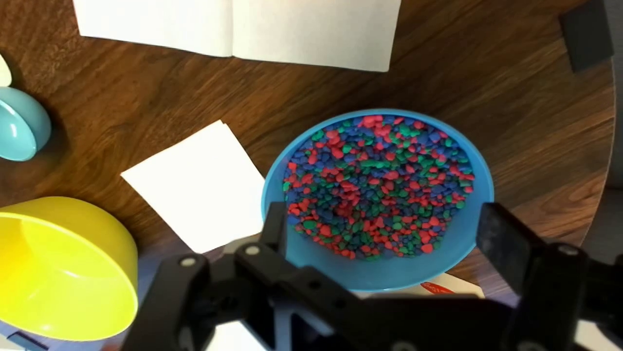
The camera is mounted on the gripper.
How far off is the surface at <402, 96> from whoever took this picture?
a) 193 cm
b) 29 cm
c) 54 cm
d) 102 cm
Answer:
b
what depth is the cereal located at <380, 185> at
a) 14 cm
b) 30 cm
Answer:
b
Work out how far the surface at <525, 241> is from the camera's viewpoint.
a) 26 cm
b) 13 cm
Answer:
b
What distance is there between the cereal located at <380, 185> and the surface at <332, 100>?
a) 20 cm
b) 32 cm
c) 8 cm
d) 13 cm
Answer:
c
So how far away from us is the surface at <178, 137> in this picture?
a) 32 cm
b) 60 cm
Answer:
a
